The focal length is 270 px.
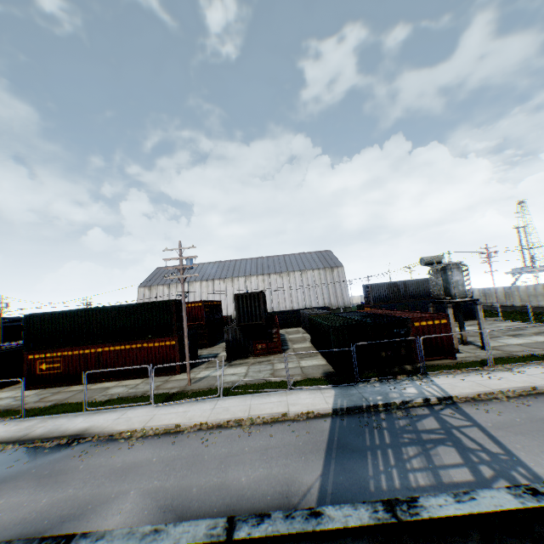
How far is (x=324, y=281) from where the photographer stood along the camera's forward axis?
62.1m

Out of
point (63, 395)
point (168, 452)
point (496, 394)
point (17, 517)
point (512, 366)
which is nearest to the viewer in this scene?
point (17, 517)

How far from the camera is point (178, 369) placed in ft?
70.6

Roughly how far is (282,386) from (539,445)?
10904mm

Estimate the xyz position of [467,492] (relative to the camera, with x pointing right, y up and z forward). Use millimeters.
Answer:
(1501, -1690, 2084)

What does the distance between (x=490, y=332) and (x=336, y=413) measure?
22094mm

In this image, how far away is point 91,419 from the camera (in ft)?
45.6

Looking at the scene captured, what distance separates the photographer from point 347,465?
838 cm

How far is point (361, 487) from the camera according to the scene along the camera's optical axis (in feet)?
24.2

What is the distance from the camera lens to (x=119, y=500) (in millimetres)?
7863

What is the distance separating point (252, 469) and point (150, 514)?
118 inches

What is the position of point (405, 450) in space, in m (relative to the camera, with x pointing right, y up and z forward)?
(4.31, -5.79, 8.80)

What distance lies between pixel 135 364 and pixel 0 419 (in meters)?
7.86

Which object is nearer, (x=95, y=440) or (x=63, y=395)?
(x=95, y=440)

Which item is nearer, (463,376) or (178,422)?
(178,422)

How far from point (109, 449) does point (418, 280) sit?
125ft

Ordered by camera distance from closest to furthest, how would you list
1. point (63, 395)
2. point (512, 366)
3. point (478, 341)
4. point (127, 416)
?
point (127, 416), point (512, 366), point (63, 395), point (478, 341)

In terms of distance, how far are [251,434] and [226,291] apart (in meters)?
52.0

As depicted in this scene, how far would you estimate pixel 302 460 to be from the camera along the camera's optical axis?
8.88m

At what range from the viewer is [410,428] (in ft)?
33.2

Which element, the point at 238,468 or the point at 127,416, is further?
the point at 127,416

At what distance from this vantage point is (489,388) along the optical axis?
12562mm

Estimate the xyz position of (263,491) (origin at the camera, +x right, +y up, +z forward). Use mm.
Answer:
(-225, -6134, 7594)
